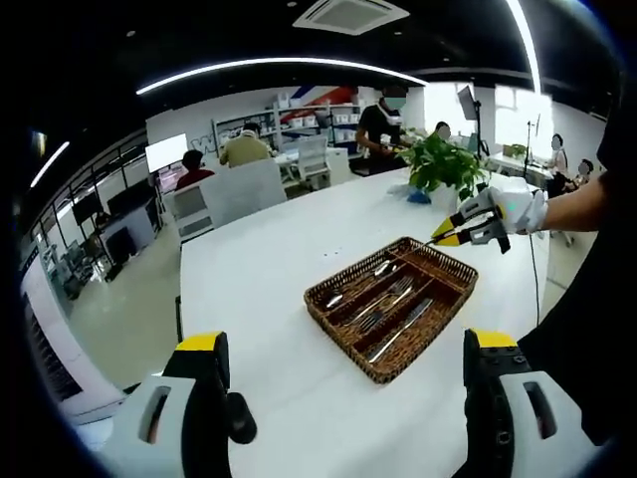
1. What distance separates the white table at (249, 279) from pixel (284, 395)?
About 36.7 centimeters.
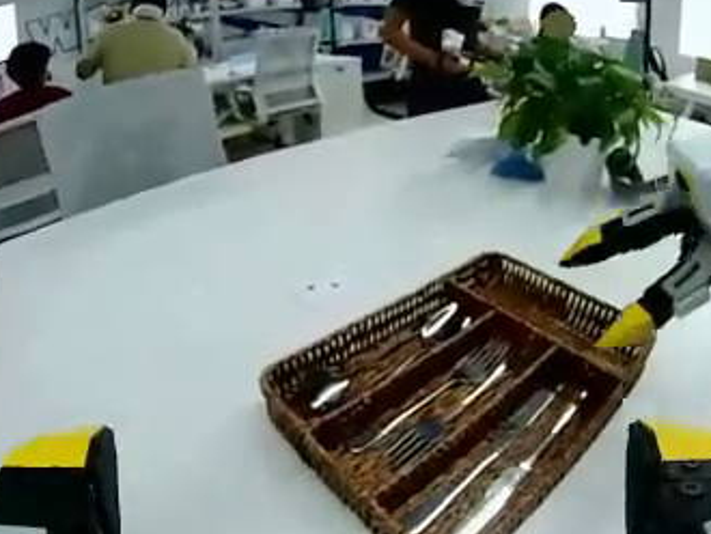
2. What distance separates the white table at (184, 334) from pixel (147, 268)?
About 20.1 centimeters.
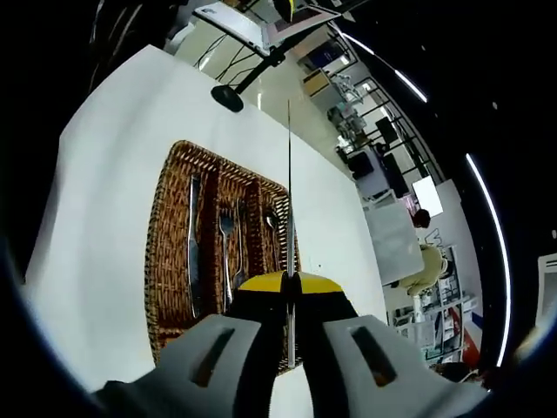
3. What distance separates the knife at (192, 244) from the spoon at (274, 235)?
About 17.2 centimeters.
